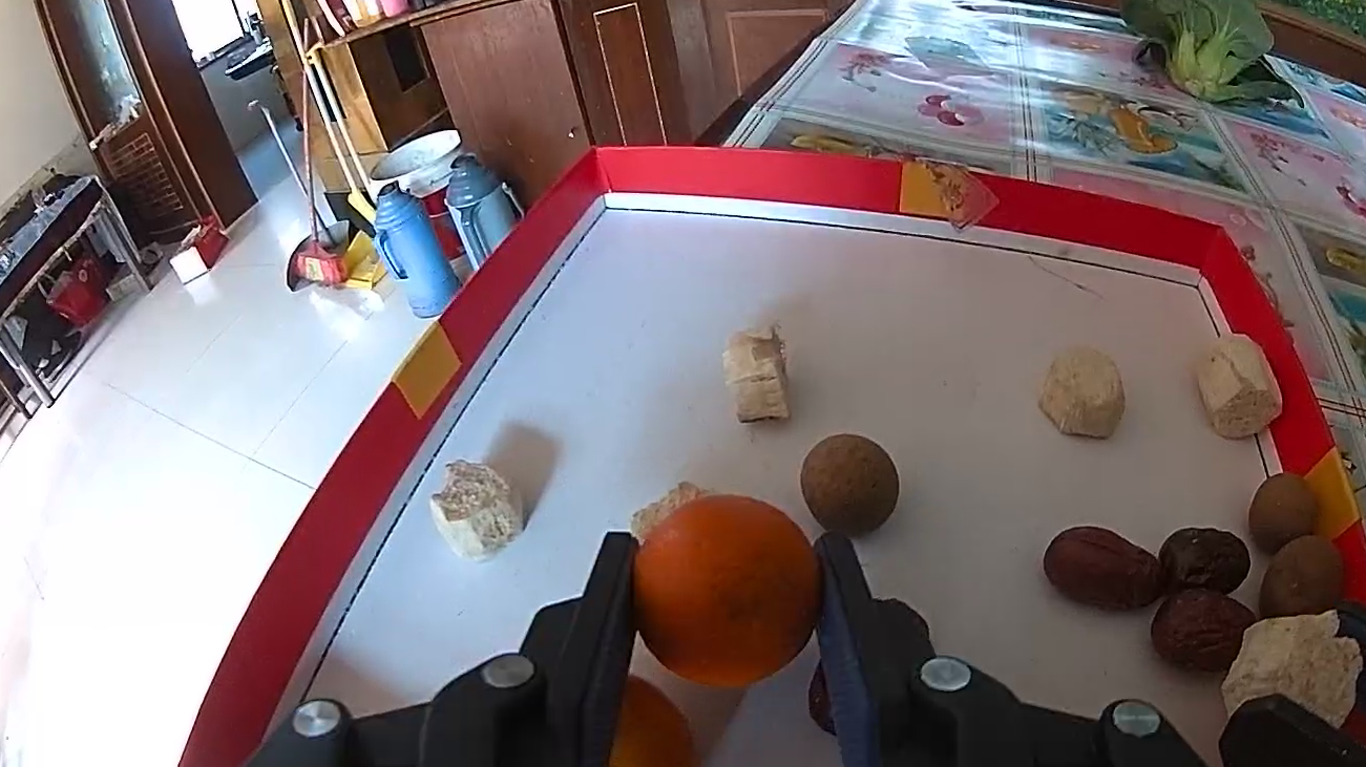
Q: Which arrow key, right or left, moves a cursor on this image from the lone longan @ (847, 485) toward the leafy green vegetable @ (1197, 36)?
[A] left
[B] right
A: [B] right
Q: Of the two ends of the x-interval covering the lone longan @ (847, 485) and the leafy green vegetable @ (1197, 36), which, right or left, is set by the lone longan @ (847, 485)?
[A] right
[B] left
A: [B] left
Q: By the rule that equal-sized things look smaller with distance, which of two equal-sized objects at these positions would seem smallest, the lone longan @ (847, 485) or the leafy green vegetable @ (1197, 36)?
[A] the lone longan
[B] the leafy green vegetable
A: [B] the leafy green vegetable
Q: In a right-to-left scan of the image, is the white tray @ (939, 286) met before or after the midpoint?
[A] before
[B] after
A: [A] before
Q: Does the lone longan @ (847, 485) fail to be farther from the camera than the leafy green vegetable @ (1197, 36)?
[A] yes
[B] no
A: [A] yes
